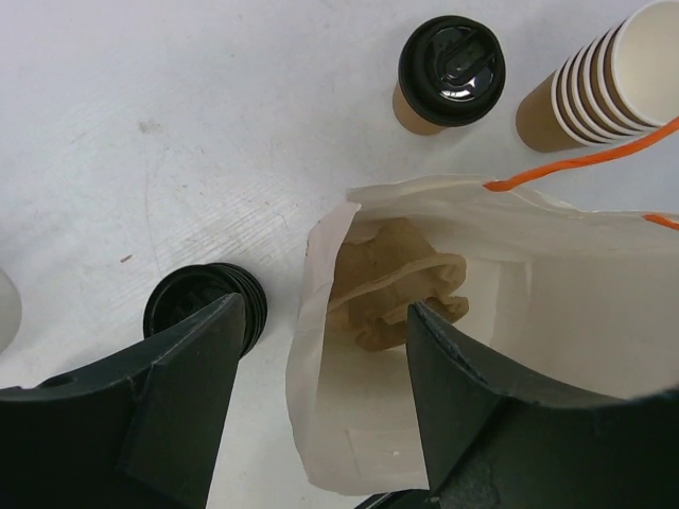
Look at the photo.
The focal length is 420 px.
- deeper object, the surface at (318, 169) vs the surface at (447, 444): The surface at (318, 169)
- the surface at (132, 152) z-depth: 40.0 cm
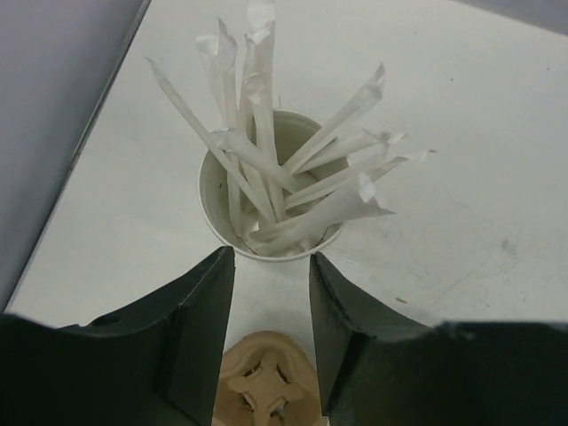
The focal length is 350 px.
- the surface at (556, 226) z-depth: 37.2 cm
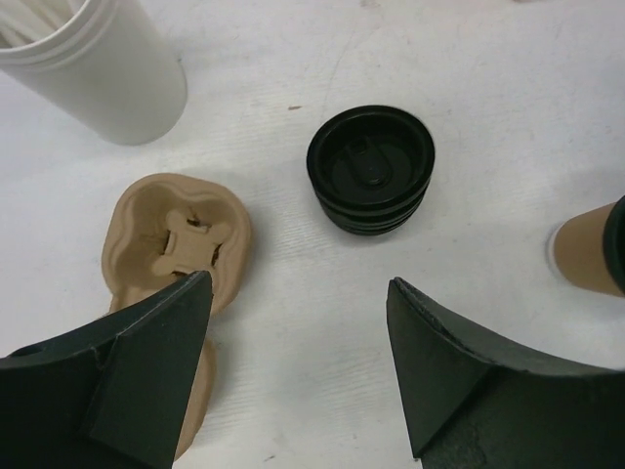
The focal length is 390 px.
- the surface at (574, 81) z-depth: 36.1 cm
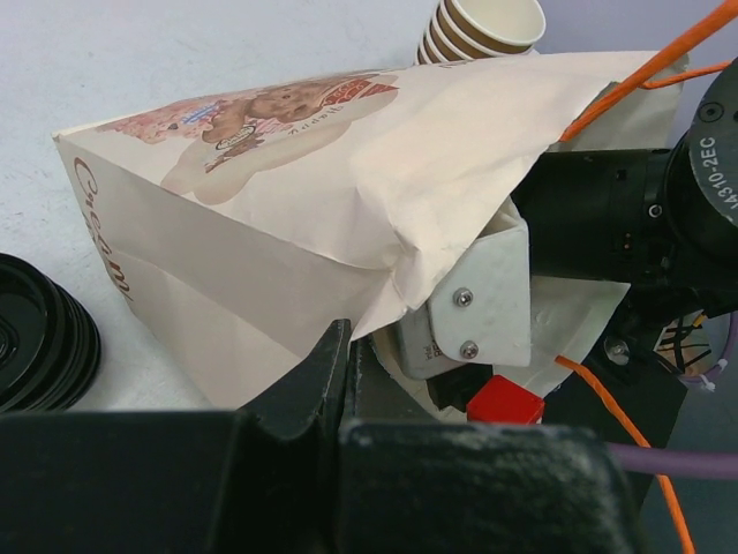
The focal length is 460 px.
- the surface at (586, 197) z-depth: 16.4 cm
